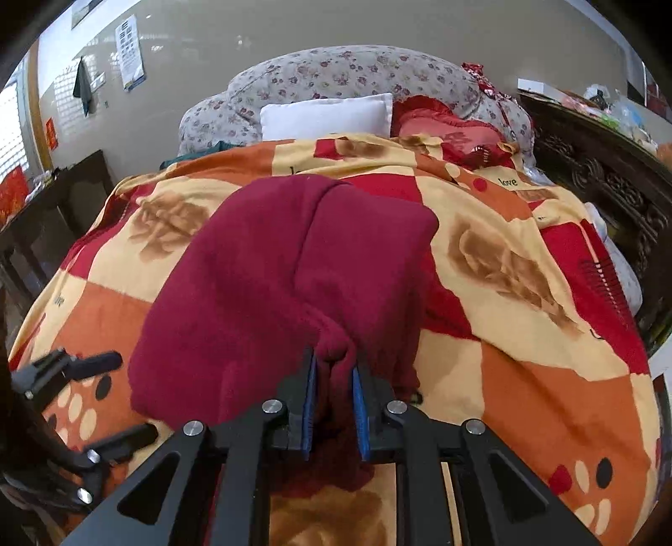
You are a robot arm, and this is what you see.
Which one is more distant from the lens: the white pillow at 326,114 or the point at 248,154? the white pillow at 326,114
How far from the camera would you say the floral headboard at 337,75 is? 61.0 cm
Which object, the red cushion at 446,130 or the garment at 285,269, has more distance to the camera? the red cushion
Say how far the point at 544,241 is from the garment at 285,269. 40.1 cm
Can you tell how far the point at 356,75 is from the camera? 60.3 cm
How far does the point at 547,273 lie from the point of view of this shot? 28.0 cm
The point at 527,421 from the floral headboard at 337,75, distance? 92.3 cm
